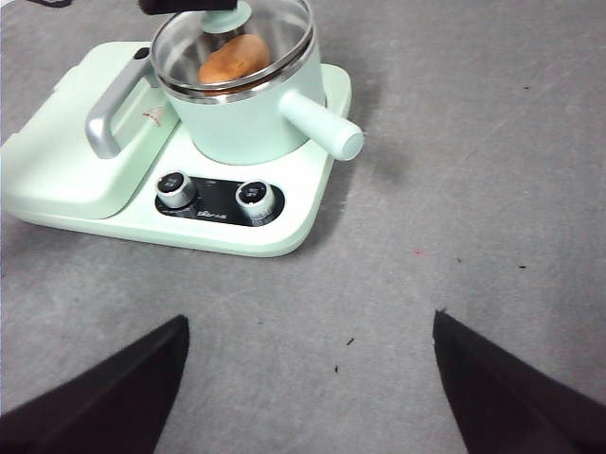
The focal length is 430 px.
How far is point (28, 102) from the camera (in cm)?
67.6
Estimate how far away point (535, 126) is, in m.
0.47
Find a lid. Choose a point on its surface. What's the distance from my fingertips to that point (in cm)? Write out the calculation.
Where the fingertips would meet: pixel (314, 328), depth ≈ 12.3 cm
Lid: pixel (258, 37), depth ≈ 40.5 cm
Forward = object depth - fingertip depth = 40.5 - 12.3 = 28.2 cm
Right of the fingertips ≈ -5.1 cm
Down from the fingertips ≈ -20.8 cm
Distance = √(forward² + right² + down²) = √(28.2² + (-5.1)² + (-20.8)²) = 35.4 cm
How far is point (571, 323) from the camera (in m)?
0.35
